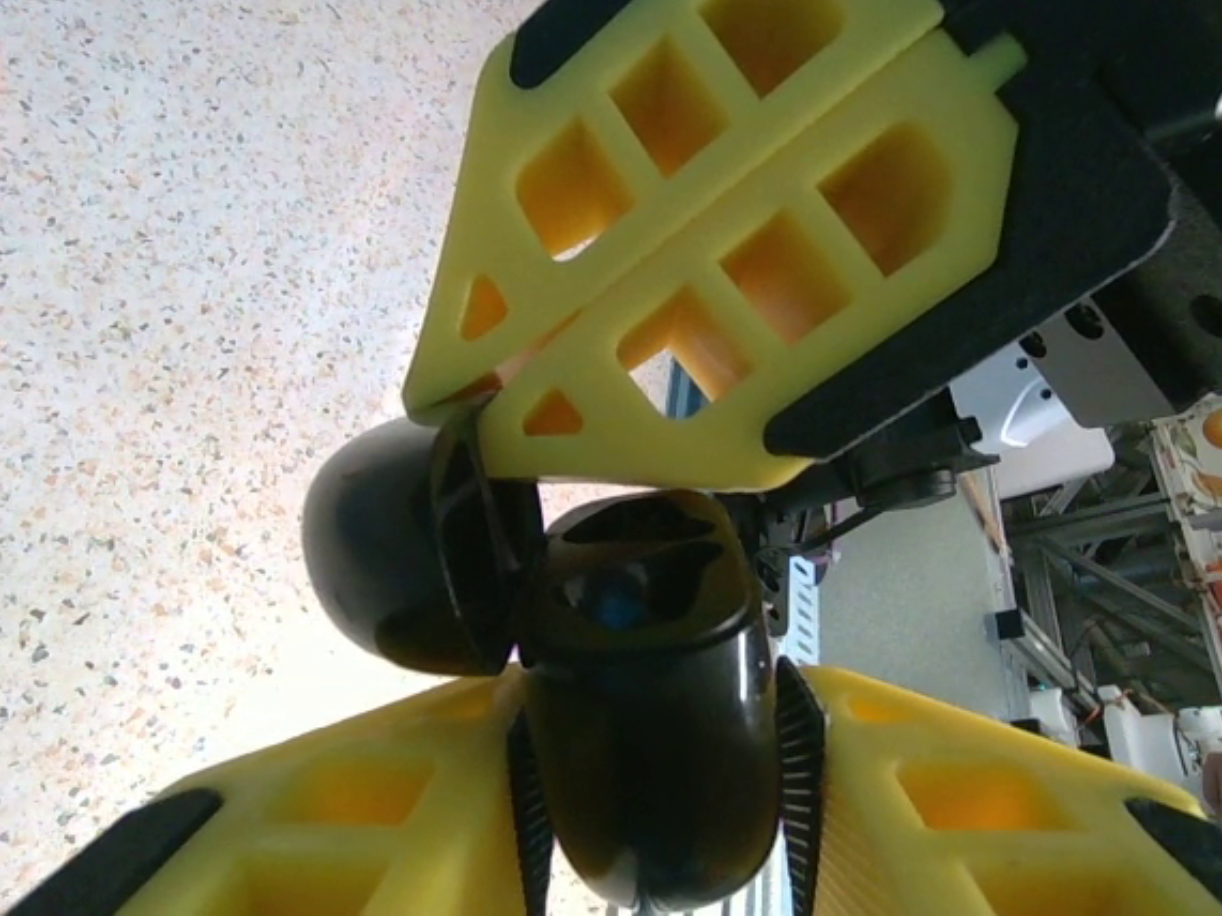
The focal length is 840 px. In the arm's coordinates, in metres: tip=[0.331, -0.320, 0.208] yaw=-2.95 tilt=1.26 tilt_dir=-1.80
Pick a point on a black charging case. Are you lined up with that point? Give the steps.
Black charging case: at (655, 767)
Where the gripper would land if it went straight down: (25, 819)
Offset right in the image ≈ -0.016 m, ignoring height (the point only appears right of the landing spot because of the viewpoint)
Offset up in the image ≈ -0.009 m, ignoring height (the point only appears above the landing spot because of the viewpoint)
Image right, in the arm's axes = (cos(yaw), sin(yaw)) = (cos(-2.95), sin(-2.95)) = (-0.982, -0.190)
Image up, in the arm's axes = (-sin(yaw), cos(yaw)) = (0.190, -0.982)
Move = offset right × image right + offset up × image up = -0.016 × (-0.982, -0.190) + (-0.009) × (0.190, -0.982) = (0.014, 0.012) m
Goal = tip + move = (0.331, -0.320) + (0.014, 0.012) = (0.345, -0.308) m
Distance to move = √(0.014² + 0.012²) = 0.018 m
Lined up (within 0.02 m)? 0.018 < 0.02, so yes
